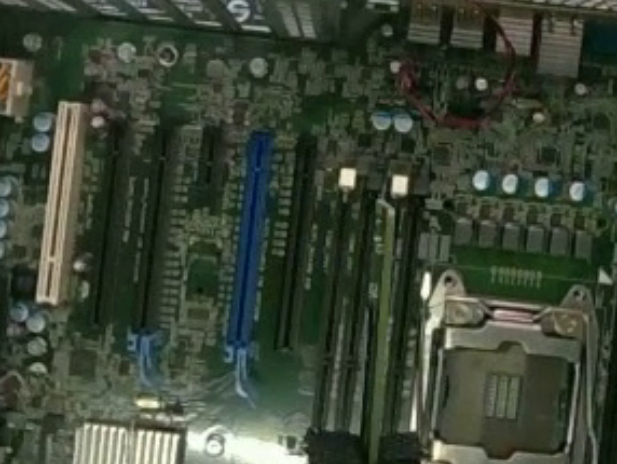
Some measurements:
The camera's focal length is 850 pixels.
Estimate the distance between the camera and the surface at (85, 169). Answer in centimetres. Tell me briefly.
The camera is 37.1 cm from the surface at (85, 169).

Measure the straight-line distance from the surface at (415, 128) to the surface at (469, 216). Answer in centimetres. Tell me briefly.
They're about 4.5 cm apart.

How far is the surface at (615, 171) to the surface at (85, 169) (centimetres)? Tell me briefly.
My estimate is 23.1 cm.

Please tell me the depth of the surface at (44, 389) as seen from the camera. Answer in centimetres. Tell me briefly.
The depth is 38.1 cm.

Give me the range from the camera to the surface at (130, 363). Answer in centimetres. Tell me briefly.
Roughly 37.8 cm from the viewpoint.

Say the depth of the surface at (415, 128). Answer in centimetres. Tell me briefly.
Close to 36.5 cm.

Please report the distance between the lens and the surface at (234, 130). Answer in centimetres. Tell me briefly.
Estimated at 36.9 cm.

